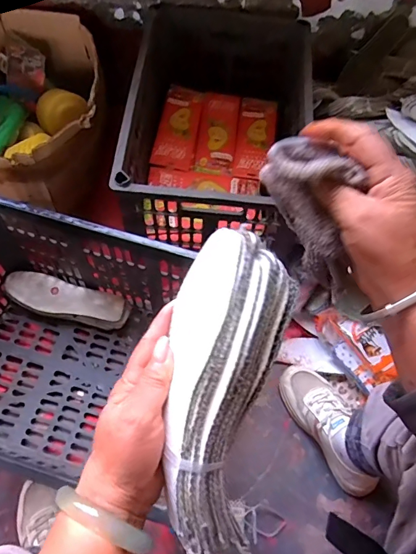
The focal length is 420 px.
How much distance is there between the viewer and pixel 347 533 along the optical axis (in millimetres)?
456

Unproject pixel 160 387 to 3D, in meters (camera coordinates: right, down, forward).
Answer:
(-0.033, 0.078, 0.292)

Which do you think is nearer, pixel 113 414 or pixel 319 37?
pixel 113 414

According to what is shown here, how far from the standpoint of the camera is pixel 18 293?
0.802m

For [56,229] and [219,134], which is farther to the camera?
[219,134]

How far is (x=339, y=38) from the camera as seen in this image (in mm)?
1024

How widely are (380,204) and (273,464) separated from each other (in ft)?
2.031

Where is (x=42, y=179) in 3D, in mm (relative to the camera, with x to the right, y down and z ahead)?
(-299, -176, 756)

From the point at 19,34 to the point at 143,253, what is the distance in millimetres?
584

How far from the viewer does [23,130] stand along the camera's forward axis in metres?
0.869

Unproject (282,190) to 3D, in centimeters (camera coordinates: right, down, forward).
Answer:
(5.6, -6.5, 31.1)

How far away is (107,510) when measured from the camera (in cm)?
27.2

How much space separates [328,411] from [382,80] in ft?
2.706

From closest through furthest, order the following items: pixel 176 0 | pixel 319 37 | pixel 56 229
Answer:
pixel 56 229
pixel 176 0
pixel 319 37

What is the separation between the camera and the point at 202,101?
3.427 feet

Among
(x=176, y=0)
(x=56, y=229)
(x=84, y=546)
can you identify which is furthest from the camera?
(x=176, y=0)

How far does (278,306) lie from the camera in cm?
28.4

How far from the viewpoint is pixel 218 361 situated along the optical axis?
26.2cm

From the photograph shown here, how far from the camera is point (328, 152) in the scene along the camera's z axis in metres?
0.308

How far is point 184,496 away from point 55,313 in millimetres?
617

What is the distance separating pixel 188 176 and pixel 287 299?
690 mm

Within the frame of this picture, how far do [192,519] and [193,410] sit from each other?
7.6 cm

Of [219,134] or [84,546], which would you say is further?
[219,134]
